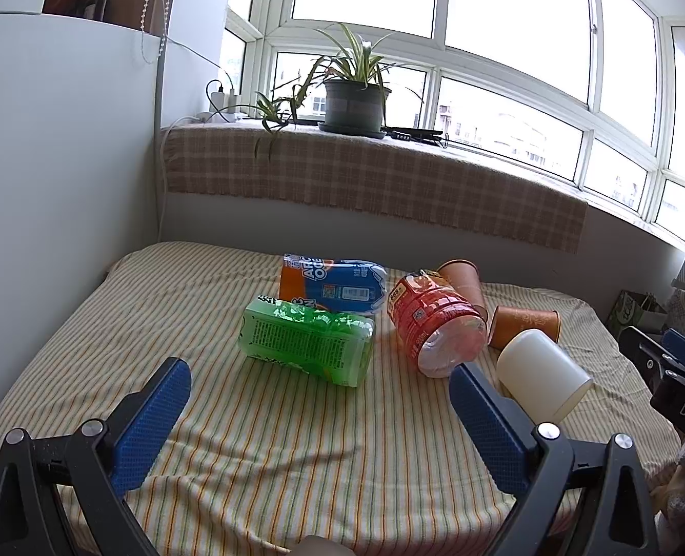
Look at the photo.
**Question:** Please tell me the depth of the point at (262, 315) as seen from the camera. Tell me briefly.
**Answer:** Around 0.275 meters.

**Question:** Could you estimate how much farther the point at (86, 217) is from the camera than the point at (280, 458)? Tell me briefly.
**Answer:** It's 0.156 meters farther away.

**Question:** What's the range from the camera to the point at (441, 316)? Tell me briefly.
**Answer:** About 0.279 meters.

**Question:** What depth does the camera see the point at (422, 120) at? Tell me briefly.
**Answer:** I'd estimate 1.185 meters.

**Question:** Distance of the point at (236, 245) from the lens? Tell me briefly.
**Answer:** About 0.604 meters.

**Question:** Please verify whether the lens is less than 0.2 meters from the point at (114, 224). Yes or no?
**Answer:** No

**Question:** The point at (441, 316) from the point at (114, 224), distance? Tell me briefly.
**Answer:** Just about 0.522 meters.

